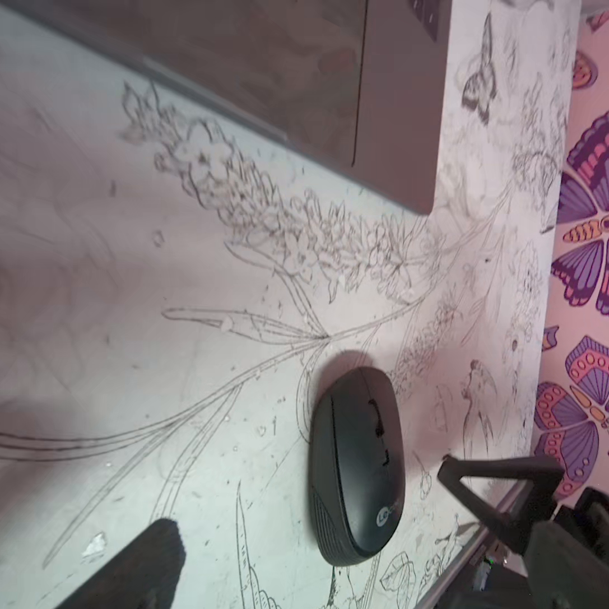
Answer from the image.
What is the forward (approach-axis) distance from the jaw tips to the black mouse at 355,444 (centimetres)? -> About 7.5 centimetres along the axis.
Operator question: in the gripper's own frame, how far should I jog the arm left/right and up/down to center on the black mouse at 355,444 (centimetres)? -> The gripper should go 0.2 centimetres to the left and 3.9 centimetres down.
